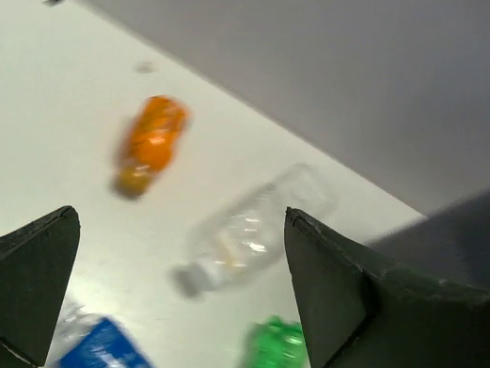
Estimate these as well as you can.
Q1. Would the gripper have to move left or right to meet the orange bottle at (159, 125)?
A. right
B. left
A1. B

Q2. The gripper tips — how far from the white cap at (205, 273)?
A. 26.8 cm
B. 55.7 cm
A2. A

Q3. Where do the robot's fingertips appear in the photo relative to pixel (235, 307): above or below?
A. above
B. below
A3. A

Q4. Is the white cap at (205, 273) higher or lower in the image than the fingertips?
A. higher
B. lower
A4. B

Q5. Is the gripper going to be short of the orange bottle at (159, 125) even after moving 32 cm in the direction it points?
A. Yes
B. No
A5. B

